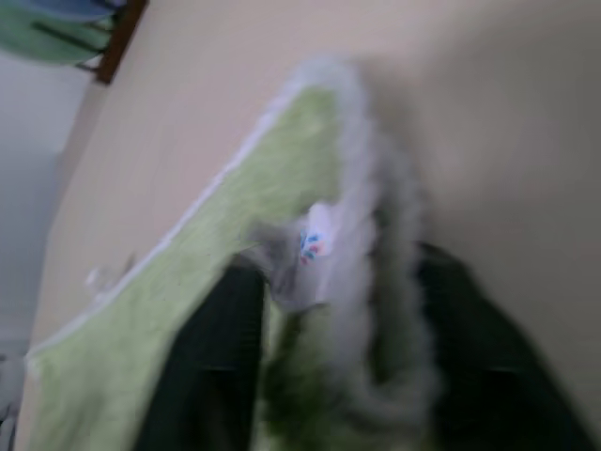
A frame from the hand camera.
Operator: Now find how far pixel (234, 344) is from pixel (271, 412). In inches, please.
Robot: 1.1 in
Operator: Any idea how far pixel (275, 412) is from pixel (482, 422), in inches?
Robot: 1.7 in
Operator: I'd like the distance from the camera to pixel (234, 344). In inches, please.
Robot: 2.6 in
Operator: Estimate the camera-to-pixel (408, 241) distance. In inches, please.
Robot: 3.1 in
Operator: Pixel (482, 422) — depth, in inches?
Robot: 2.4 in
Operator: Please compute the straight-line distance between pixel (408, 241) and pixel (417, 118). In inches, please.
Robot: 1.4 in
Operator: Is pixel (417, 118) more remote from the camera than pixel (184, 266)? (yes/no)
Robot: no
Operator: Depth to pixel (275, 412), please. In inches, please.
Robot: 3.3 in
